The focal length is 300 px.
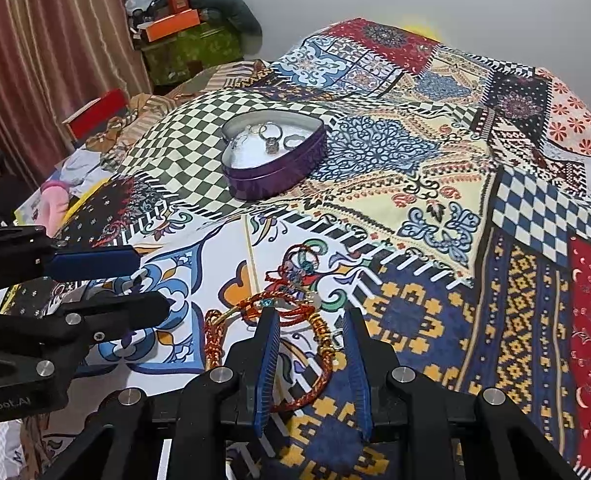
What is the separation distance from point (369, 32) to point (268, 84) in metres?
0.35

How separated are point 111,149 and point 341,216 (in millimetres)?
831

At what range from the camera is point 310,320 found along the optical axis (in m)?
0.14

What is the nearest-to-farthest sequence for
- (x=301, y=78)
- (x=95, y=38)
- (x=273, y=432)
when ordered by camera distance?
(x=273, y=432) < (x=301, y=78) < (x=95, y=38)

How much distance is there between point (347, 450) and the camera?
93mm

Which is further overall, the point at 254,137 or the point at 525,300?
the point at 254,137

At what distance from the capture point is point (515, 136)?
0.33 meters

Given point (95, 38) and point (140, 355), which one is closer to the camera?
point (140, 355)

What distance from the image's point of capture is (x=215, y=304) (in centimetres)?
15.3

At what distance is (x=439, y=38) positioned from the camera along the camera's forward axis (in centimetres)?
101.9

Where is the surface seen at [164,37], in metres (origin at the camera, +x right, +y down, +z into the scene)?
(-0.694, -1.057, 1.212)

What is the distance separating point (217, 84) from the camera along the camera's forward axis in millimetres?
987

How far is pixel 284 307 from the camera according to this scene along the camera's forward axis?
151 millimetres

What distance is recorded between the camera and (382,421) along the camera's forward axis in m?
0.06

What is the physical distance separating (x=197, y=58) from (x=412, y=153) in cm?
151.8

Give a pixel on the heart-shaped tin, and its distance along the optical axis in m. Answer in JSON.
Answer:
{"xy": [274, 155], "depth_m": 0.250}

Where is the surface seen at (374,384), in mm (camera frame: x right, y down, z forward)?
(22, 40, 75)

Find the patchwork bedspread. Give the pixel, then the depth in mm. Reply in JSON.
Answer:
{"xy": [537, 214], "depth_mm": 198}
